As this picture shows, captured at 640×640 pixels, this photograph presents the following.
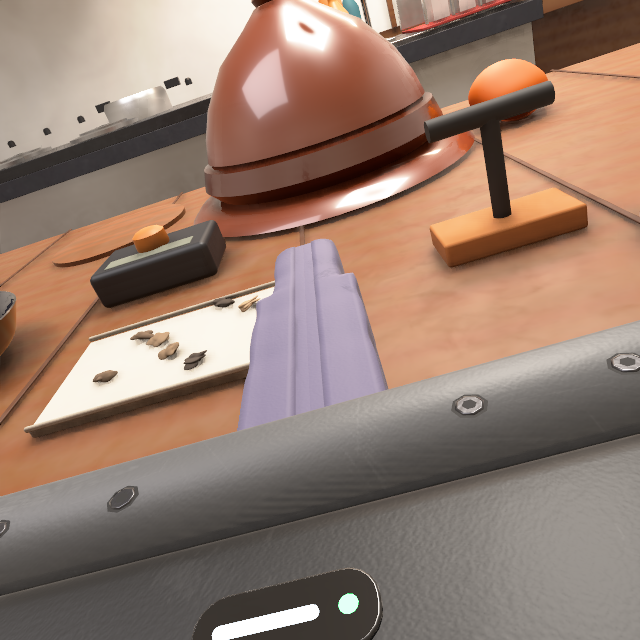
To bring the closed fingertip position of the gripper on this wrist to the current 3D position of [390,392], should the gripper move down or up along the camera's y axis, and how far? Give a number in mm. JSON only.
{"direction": "down", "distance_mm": 27}

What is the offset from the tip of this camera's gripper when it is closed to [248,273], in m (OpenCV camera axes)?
(-0.079, -0.036, 0.398)

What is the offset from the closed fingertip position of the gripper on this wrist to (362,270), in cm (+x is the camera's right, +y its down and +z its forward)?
(4.4, -3.1, 30.9)

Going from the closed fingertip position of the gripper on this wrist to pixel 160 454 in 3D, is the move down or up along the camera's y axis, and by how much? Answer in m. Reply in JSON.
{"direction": "down", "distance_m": 0.038}

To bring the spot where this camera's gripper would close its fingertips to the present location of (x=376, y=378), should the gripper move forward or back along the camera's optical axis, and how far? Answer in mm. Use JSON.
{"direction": "back", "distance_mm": 87}

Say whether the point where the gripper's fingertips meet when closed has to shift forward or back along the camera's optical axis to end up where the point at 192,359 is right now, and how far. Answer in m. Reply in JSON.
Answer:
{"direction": "forward", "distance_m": 0.227}

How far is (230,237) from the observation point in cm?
73.3

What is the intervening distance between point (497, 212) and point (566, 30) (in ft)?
5.681

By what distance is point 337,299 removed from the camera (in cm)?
13.2

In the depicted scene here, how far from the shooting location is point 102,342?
516 mm

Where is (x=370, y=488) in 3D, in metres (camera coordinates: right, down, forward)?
(0.006, 0.020, 0.061)

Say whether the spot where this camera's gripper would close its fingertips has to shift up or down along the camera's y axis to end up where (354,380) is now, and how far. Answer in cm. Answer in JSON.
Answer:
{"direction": "down", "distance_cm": 2.8}

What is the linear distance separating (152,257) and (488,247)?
0.376 m

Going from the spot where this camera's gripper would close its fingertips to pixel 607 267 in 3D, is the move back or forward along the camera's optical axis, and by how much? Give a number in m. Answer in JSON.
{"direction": "forward", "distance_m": 0.183}

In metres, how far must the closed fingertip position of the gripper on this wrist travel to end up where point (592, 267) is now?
0.277

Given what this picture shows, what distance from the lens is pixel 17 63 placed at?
8.205 ft

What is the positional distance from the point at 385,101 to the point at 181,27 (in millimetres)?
2233

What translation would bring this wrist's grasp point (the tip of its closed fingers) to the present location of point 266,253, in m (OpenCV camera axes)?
(-0.063, -0.065, 0.439)

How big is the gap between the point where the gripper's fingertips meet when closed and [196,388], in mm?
235

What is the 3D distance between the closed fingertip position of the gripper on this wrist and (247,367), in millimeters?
208
